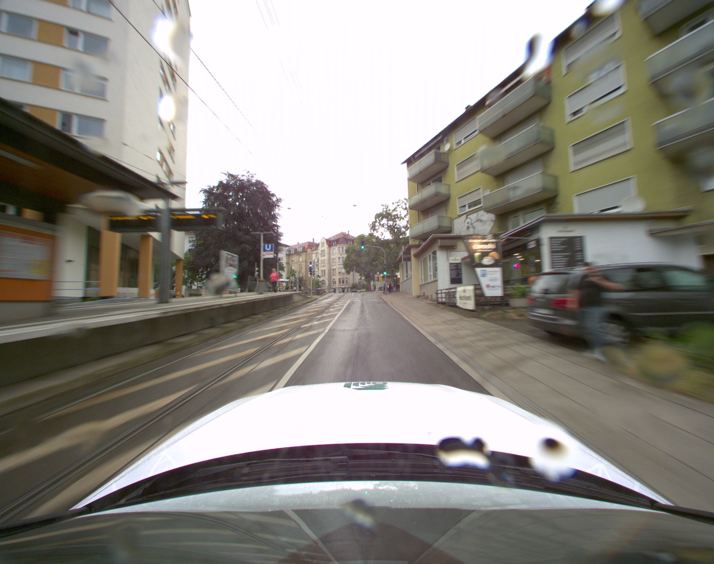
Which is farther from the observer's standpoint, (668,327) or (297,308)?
(297,308)

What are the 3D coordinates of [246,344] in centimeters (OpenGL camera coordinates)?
(-272, -149, -631)

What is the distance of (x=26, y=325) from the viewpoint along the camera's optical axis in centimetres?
360

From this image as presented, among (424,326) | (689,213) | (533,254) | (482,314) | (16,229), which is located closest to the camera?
(16,229)

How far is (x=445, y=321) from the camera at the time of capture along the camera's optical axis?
30.5 ft

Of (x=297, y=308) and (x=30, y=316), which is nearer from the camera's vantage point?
(x=30, y=316)

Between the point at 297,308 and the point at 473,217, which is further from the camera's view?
the point at 473,217

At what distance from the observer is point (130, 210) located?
926 cm

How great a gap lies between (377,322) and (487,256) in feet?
16.9

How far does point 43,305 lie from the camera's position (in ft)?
18.0

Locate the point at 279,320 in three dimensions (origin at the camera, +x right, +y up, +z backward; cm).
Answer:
(-320, -155, -1036)

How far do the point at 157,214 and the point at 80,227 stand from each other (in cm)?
1482

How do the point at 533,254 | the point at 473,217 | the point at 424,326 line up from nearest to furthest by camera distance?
1. the point at 424,326
2. the point at 533,254
3. the point at 473,217

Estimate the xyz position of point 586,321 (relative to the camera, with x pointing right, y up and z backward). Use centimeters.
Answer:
(415, -74, -494)

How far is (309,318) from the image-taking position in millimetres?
10790

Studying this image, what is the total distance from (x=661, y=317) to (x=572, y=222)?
7.56 metres

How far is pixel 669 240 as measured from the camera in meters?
11.2

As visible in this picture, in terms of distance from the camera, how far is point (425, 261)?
83.8 ft

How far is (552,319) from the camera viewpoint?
5.61 m

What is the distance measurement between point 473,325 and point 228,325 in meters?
7.70

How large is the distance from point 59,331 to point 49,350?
0.32 m

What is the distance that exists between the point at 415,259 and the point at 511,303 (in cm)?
1556

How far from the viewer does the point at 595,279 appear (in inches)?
189
